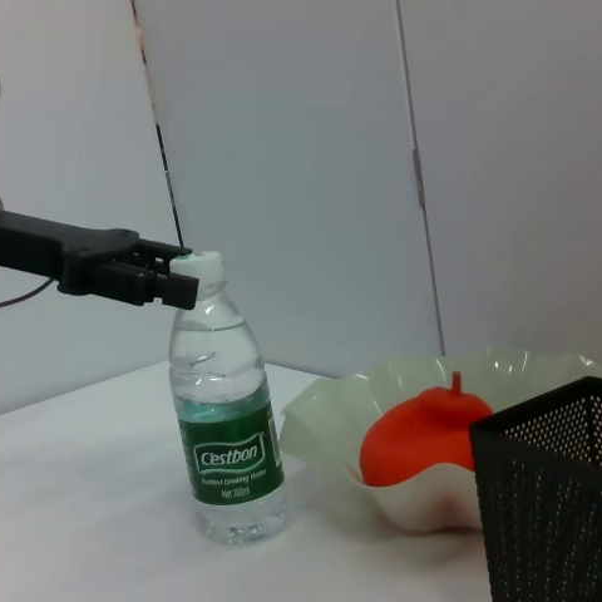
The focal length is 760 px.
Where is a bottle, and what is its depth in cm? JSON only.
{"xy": [218, 381], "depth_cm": 45.1}
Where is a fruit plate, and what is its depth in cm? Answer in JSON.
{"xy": [330, 419], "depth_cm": 54.3}
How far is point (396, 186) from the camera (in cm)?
62.3
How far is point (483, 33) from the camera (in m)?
0.521
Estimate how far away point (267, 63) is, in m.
0.720
